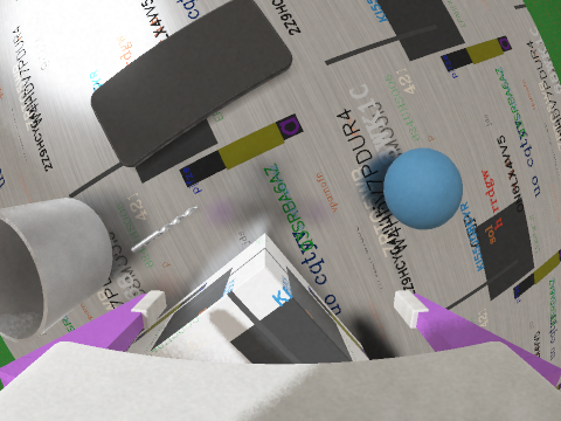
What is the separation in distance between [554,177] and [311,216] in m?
0.263

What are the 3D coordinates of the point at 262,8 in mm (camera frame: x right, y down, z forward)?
(-14, -156, 210)

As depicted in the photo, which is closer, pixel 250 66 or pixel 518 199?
pixel 250 66

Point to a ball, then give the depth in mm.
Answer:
[423, 188], 178 mm

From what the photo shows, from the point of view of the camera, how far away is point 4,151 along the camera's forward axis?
21.2 cm

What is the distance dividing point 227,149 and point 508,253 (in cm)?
27.1

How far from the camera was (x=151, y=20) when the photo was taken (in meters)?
0.206

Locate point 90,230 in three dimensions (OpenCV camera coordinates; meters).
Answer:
(-0.140, 0.015, 0.203)

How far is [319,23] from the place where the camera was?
0.213 meters

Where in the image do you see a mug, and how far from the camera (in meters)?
(11,270), 0.185 meters

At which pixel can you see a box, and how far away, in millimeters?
[251, 317], 154 millimeters

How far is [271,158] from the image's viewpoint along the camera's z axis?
0.737 ft

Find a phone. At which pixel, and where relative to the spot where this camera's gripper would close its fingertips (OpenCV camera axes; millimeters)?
(188, 78), offset (-66, -132, 83)

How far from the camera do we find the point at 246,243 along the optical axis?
232 millimetres

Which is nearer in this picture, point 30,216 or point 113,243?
point 30,216

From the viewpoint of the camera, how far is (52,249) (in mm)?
153

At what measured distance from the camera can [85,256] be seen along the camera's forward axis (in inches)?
7.38

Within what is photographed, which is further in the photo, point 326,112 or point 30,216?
point 326,112

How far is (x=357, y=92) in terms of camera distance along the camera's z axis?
0.221m

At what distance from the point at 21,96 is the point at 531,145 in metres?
0.481

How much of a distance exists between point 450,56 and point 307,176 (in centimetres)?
16.4
